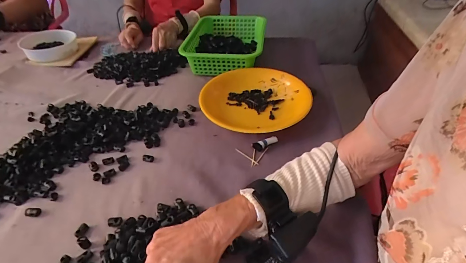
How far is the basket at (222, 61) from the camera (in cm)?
77.6
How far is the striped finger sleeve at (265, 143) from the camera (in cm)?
50.8
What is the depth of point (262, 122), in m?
0.56
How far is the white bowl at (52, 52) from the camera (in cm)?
84.4
